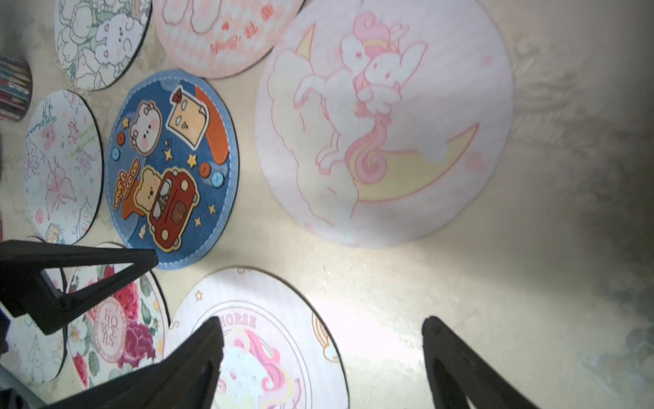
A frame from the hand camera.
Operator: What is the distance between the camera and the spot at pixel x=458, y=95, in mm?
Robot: 147 millimetres
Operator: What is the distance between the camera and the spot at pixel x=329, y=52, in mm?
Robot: 175 millimetres
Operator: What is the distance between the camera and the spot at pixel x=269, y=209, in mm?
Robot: 193 millimetres
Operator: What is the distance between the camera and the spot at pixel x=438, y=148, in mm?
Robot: 151 millimetres
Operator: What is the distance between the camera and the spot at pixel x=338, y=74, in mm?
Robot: 173 millimetres
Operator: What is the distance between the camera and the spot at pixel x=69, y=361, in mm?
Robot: 284 millimetres
